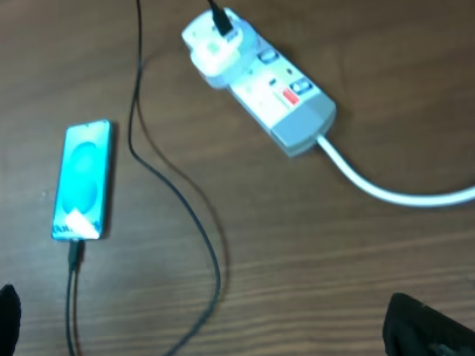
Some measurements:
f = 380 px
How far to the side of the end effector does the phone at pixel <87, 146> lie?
Something like 14.3 cm to the left.
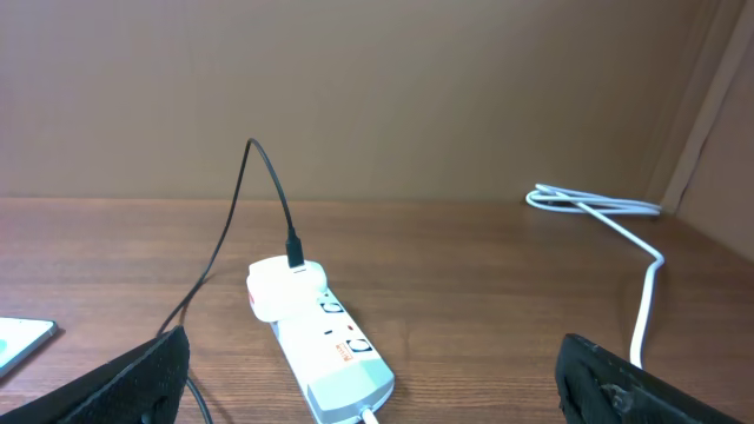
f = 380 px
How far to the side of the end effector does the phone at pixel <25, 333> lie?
Something like 31.2 cm to the left.
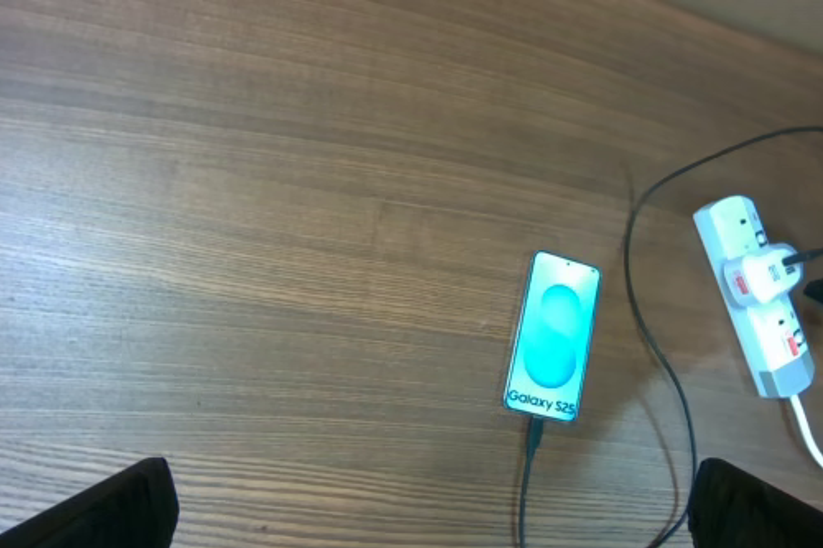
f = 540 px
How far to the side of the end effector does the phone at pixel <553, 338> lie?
Something like 10.3 cm to the right.
